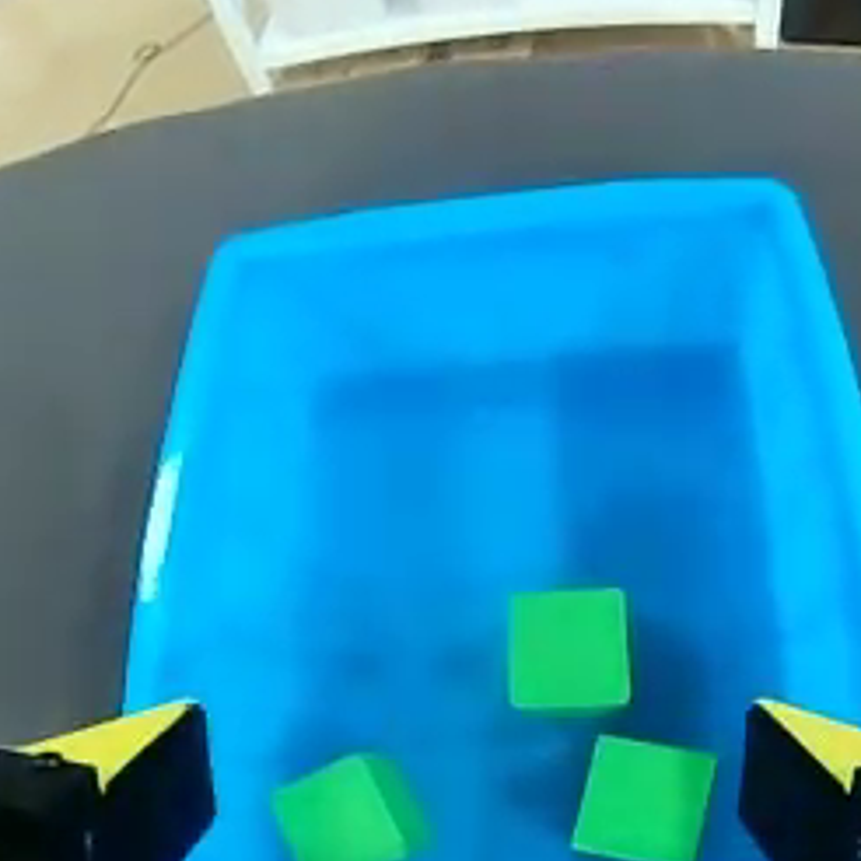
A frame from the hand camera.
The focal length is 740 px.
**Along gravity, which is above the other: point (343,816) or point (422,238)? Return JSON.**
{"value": "point (422,238)"}

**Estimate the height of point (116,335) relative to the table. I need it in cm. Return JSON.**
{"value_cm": 0.0}

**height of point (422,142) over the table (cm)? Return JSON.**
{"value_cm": 0.0}

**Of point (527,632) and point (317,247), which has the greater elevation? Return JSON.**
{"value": "point (317,247)"}

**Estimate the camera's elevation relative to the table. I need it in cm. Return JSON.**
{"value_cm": 21.7}

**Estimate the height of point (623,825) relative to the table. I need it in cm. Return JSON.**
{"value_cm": 3.7}

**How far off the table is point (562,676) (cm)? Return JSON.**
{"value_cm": 3.7}

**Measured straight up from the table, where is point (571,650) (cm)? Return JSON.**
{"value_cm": 3.7}

